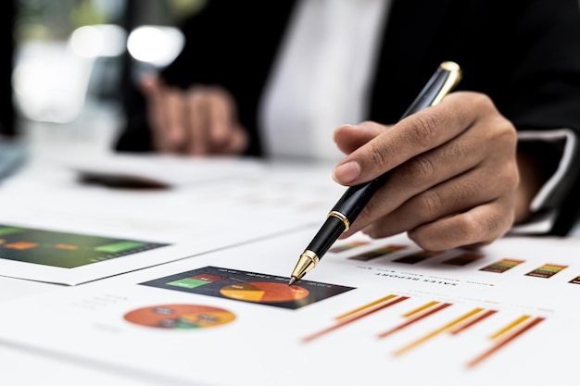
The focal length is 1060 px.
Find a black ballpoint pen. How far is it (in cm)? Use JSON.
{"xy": [371, 187], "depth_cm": 50.2}
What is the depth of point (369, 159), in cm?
49.2
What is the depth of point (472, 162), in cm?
53.3
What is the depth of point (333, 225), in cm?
48.2
